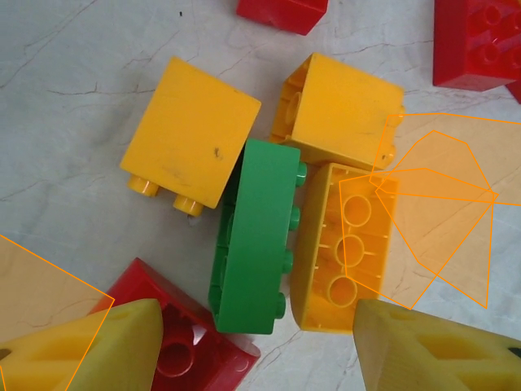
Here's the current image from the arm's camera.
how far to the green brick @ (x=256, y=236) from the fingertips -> 0.025 metres from the fingertips.
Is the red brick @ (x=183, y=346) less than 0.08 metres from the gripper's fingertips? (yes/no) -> Yes.
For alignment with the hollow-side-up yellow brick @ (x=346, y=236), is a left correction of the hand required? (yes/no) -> No.
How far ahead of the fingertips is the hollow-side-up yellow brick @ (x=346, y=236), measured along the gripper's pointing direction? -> 0.035 metres in the pointing direction.
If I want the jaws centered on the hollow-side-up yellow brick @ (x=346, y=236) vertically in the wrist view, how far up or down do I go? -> I'd say 0.005 metres up.
